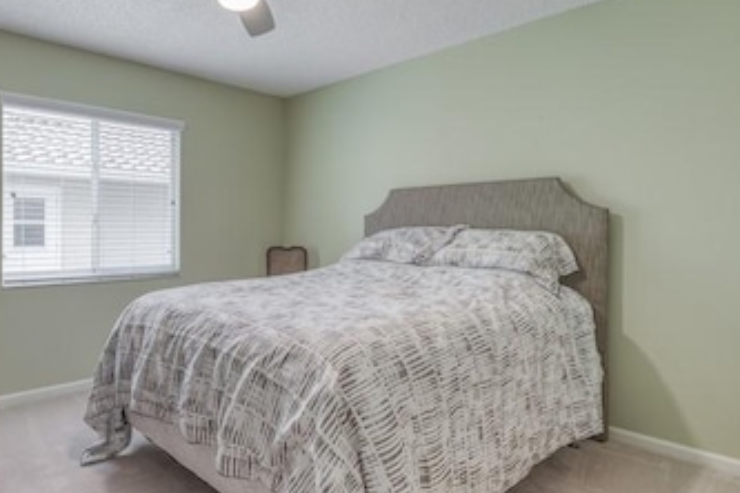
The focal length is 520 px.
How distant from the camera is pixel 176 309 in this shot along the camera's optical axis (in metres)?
2.14

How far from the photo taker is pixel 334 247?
14.4 ft

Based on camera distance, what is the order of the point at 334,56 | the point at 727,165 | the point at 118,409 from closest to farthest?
the point at 118,409, the point at 727,165, the point at 334,56

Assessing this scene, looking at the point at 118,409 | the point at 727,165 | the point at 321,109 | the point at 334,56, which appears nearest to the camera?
the point at 118,409

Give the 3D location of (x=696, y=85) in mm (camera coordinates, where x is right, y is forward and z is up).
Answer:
(1504, 2947, 786)

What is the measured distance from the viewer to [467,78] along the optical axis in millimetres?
3660

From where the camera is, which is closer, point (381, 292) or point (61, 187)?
point (381, 292)

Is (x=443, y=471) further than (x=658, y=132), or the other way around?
(x=658, y=132)

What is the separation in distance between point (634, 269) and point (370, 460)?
2160 mm

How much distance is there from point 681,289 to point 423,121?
180 cm

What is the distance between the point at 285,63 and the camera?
12.5 ft

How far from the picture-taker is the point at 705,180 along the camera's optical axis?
2.95 metres

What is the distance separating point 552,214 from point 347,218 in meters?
1.58

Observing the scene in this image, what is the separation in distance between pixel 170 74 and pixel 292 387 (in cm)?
307

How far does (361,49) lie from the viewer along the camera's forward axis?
3.67m

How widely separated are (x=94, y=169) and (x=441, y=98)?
2.47 metres

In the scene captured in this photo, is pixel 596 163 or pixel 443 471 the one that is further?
pixel 596 163

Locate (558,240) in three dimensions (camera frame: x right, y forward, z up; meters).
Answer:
(0.96, 3.16, 0.04)

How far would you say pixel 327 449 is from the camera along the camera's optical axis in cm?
148

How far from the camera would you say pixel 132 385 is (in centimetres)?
218

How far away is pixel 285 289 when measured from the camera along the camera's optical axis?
2599 millimetres

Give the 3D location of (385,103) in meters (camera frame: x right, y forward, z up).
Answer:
(0.06, 4.08, 1.09)

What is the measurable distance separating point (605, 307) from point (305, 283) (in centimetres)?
160
